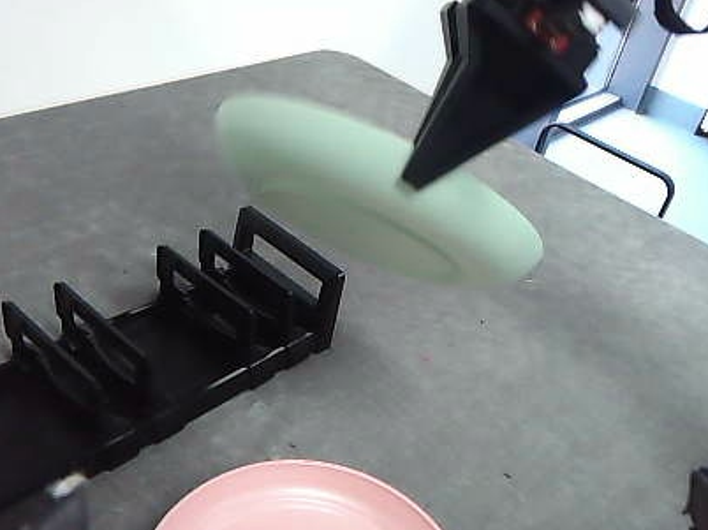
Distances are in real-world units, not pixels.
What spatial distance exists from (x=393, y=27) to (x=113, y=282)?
822mm

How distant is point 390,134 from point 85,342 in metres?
0.312

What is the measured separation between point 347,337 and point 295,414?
0.360ft

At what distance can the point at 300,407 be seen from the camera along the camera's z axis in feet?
2.060

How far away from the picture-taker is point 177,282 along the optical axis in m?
0.688

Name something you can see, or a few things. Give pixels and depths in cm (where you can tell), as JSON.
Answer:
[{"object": "tilted green plate", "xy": [377, 191], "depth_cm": 41.5}, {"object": "rack", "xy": [150, 347]}]

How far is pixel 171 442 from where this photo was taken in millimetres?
577

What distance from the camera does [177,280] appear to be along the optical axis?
691 mm

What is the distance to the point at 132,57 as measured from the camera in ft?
3.254

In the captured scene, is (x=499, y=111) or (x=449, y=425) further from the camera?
(x=449, y=425)

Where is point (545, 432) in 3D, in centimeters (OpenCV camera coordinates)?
(16.0, 14.0, 65.6)

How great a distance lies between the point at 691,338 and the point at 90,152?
66.0 centimetres

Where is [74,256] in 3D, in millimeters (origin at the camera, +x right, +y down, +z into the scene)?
(-248, -7, 729)

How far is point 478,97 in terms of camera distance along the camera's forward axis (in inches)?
15.01

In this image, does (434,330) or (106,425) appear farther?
(434,330)

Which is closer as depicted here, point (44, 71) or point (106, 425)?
point (106, 425)

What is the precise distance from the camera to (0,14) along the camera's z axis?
84.1cm

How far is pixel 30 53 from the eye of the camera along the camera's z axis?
88.9 centimetres
